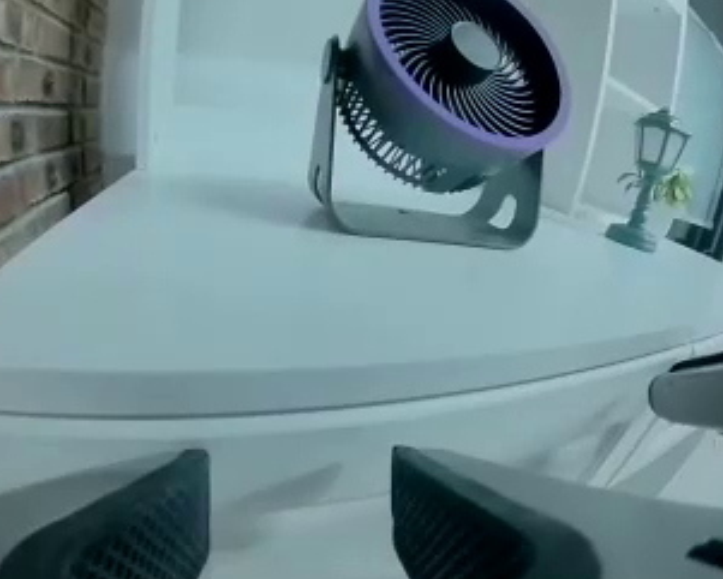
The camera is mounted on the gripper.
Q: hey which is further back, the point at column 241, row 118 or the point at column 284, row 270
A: the point at column 241, row 118
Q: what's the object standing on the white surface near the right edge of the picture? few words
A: a small lamppost-style lantern
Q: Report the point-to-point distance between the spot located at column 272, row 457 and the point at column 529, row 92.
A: 26.9 cm
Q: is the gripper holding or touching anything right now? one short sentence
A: No, the gripper is open and isn't holding or touching anything.
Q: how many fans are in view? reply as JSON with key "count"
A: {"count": 1}
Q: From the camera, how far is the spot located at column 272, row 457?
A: 10.9 cm
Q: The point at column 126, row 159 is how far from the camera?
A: 58.3 cm
